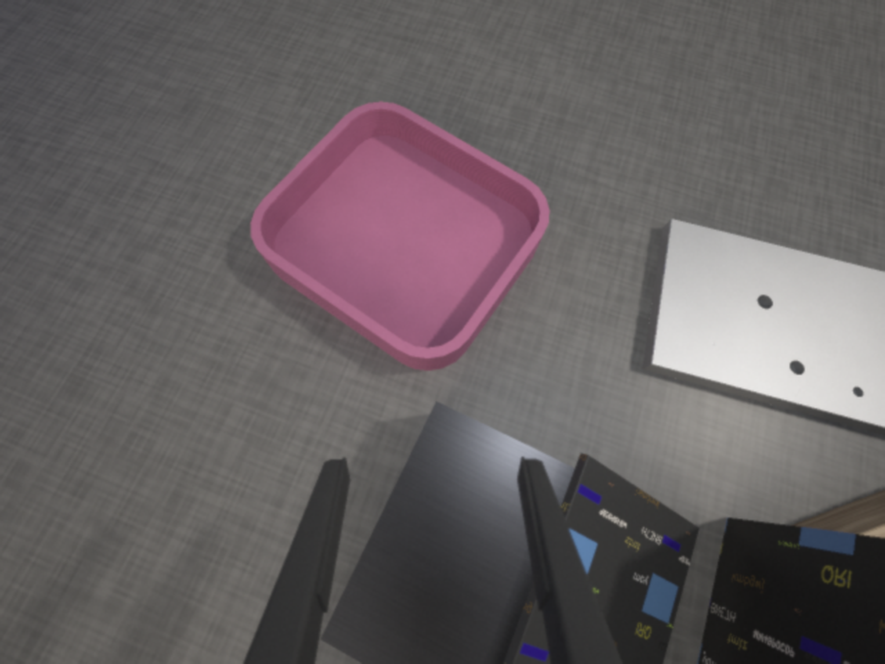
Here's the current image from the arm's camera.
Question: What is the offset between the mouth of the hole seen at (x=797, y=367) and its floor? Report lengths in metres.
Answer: 0.007

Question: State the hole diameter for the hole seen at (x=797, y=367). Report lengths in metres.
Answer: 0.009

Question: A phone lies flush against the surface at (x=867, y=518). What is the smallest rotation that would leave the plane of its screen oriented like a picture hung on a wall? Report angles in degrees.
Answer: 0

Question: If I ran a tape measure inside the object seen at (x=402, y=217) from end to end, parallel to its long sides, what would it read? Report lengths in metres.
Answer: 0.135

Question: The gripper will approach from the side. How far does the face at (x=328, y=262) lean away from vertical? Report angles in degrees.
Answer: 90

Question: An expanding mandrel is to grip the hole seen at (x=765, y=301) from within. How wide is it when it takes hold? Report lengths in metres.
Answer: 0.009

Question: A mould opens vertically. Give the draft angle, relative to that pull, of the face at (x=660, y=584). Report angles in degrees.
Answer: 58

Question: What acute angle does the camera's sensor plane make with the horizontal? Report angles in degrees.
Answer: 18

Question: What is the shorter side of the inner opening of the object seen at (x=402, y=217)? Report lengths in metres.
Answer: 0.121

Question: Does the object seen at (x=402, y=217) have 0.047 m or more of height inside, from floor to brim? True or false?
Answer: False.

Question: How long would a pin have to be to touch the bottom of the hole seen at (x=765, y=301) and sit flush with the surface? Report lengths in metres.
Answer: 0.009

